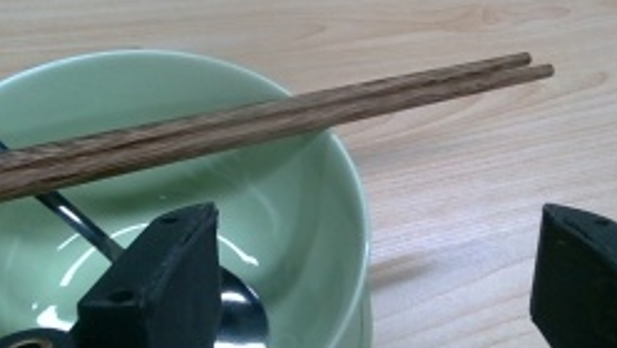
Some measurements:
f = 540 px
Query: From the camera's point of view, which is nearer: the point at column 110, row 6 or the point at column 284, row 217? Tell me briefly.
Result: It looks like the point at column 284, row 217 is nearer.
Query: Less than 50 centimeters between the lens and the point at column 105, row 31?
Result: yep
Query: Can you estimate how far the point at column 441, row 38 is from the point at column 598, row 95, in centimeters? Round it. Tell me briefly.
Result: About 9 centimeters.
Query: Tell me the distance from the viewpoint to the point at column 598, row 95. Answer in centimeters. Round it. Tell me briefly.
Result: The camera is 29 centimeters from the point at column 598, row 95.
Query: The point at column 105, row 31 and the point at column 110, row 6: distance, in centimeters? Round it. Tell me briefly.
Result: My estimate is 2 centimeters.
